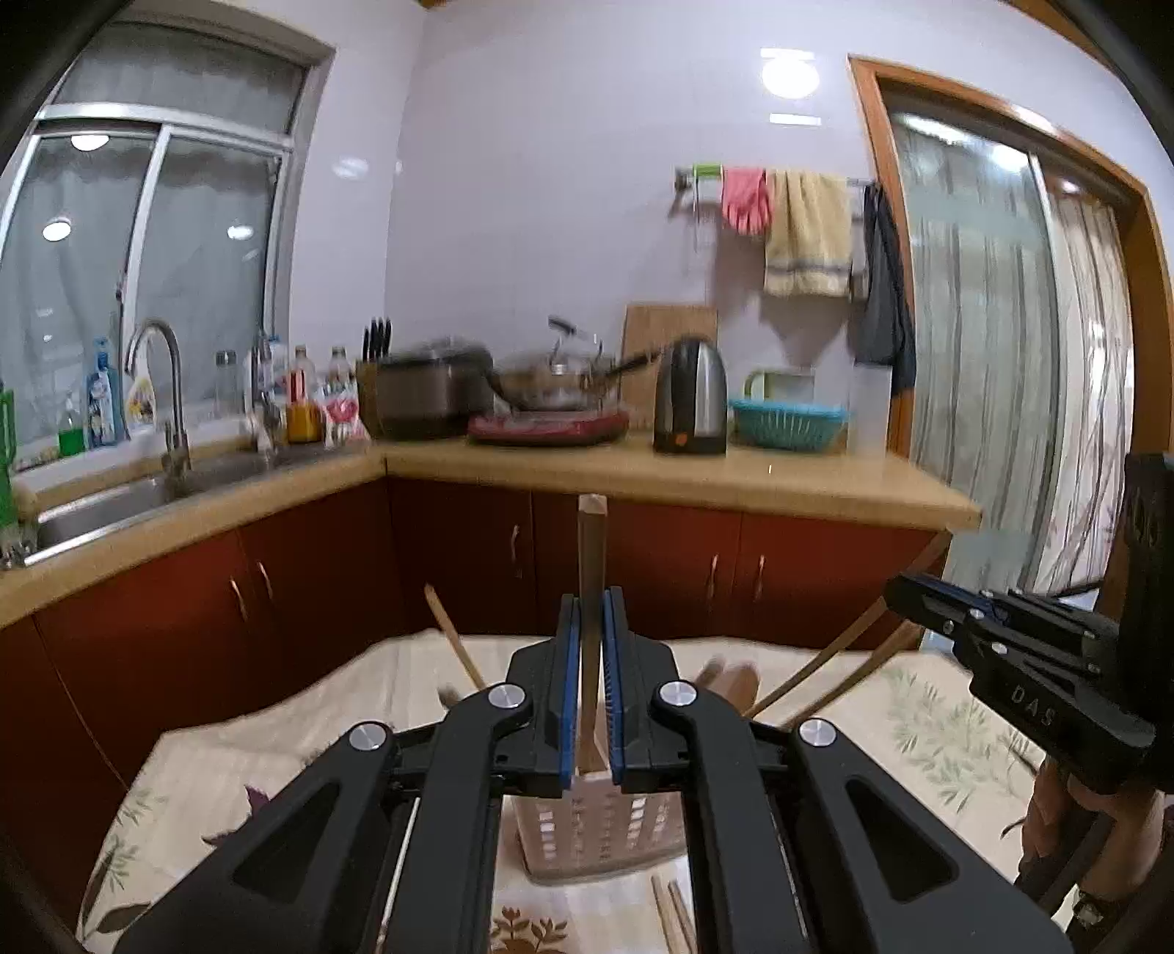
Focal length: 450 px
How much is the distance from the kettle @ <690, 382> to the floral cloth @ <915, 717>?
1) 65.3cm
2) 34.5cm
1)
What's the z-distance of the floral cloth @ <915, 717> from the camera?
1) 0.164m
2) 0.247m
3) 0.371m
3)
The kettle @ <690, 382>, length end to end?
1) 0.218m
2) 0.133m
1)
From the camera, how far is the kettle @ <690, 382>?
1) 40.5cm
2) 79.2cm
2)
